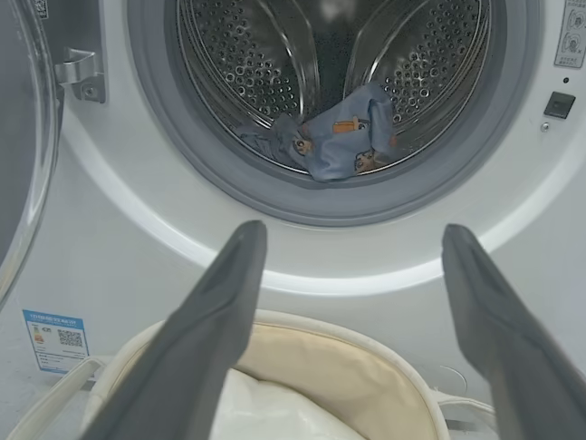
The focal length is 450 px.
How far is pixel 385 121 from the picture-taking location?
1.568 ft

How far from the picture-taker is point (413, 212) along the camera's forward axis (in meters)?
0.447

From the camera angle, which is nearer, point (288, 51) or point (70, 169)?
point (70, 169)

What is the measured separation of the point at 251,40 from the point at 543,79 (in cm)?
45.0

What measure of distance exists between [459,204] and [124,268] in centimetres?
35.2

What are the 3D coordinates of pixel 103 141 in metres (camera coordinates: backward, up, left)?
(-0.427, 0.071, 0.169)

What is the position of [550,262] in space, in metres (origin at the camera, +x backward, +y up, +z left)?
(-0.439, -0.046, -0.269)

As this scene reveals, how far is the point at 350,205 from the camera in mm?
465

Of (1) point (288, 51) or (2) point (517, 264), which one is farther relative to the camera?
(1) point (288, 51)

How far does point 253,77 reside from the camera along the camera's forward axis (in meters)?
0.693

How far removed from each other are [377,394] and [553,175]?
300 mm

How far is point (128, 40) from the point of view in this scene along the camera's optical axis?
367 millimetres

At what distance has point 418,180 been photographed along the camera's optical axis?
1.413 feet

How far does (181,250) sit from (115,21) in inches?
8.81

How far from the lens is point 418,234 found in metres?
0.459

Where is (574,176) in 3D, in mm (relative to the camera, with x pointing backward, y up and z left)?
(-376, 39, -259)

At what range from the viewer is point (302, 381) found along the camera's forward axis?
0.535 m

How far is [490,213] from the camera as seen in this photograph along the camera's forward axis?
16.95 inches

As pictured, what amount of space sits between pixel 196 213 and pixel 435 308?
0.278 metres

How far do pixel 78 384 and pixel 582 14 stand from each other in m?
0.565

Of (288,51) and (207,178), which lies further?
(288,51)
